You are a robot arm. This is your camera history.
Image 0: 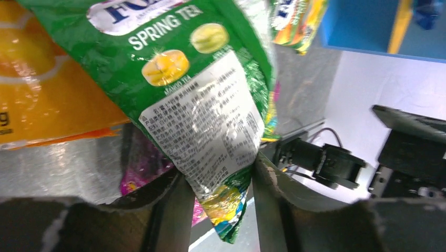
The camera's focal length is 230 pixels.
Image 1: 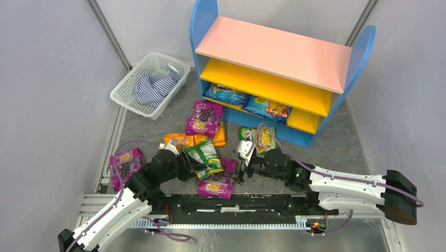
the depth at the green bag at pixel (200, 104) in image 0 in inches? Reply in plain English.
3.6 in or so.
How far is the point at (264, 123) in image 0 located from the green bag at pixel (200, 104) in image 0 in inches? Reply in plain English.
Somewhere around 1.6 in.
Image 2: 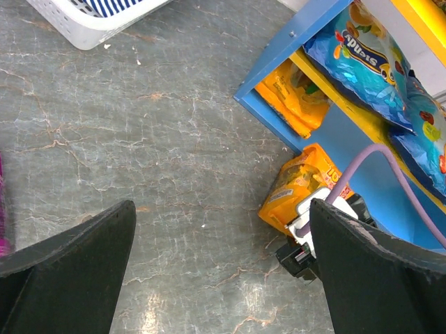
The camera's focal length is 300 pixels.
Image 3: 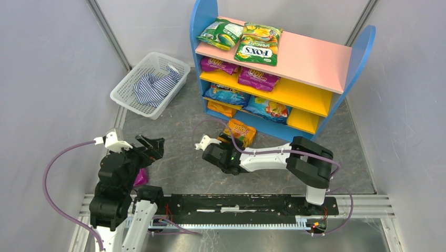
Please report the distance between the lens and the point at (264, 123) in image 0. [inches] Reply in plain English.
It's roughly 4.6 in from the lens.
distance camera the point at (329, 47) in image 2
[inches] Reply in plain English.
That's 15.7 in.
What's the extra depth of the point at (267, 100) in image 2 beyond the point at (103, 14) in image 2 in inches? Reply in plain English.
It's 3.3 in farther away.
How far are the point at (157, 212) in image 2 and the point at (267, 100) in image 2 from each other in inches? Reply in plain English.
Around 10.4 in.
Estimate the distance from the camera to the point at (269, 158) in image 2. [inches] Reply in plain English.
20.4 in from the camera.
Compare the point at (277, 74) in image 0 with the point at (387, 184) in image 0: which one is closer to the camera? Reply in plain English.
Looks like the point at (387, 184) in image 0.
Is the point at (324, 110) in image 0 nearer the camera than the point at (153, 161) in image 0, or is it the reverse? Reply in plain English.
The point at (153, 161) in image 0, it seems.
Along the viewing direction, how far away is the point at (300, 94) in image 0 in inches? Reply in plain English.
I'd estimate 19.6 in.
